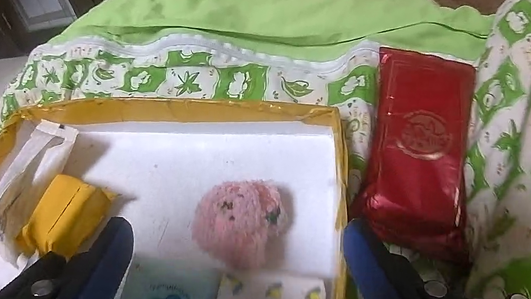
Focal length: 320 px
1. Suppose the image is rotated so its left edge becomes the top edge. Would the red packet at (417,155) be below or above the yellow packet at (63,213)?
below
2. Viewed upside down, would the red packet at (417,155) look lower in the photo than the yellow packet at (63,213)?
yes
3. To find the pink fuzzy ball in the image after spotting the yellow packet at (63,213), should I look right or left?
right
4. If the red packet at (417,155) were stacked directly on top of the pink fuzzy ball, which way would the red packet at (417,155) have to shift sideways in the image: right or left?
left
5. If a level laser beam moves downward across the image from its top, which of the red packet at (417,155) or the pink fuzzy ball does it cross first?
the red packet
